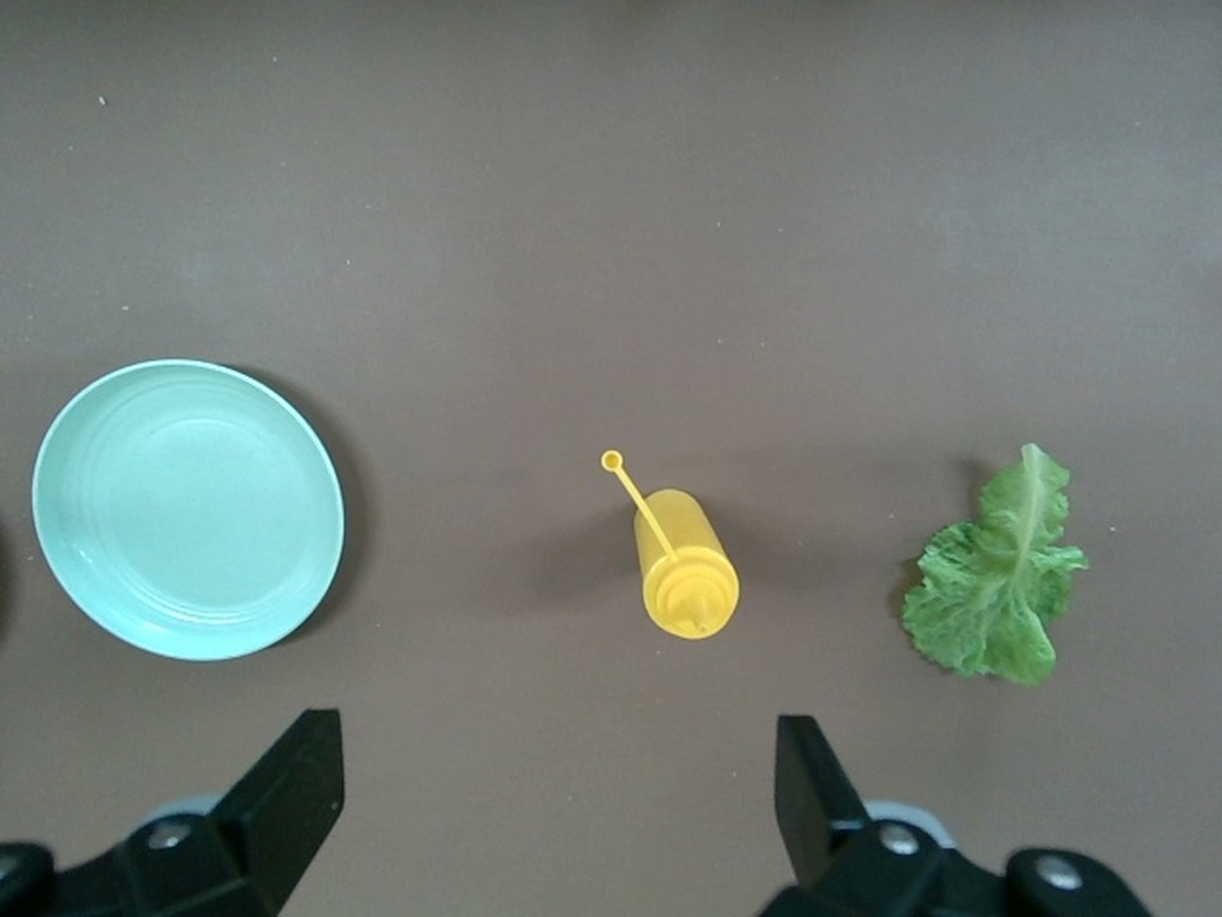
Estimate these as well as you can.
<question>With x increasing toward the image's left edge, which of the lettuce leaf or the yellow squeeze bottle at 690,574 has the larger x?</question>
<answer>the yellow squeeze bottle</answer>
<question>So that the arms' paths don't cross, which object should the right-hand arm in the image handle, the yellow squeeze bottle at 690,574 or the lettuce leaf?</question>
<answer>the lettuce leaf</answer>
